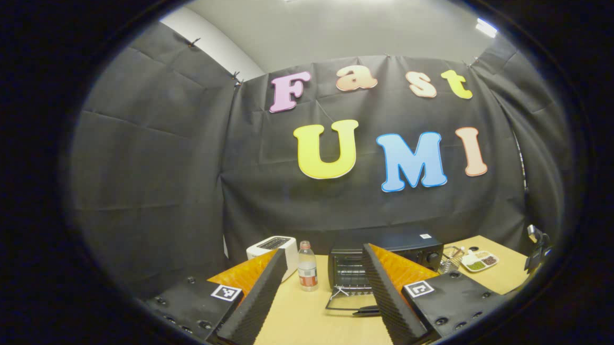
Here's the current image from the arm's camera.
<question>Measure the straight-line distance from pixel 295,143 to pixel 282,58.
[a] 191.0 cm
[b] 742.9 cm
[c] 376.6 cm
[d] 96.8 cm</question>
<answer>a</answer>
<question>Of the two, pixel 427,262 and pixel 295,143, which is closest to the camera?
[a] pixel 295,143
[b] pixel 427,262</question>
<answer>b</answer>
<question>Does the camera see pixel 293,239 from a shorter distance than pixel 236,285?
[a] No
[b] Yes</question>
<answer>a</answer>
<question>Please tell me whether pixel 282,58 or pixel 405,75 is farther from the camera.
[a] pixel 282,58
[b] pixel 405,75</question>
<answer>a</answer>
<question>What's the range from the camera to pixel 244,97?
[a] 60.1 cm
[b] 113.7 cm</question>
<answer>b</answer>
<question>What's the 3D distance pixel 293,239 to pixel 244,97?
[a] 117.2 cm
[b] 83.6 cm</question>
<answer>a</answer>
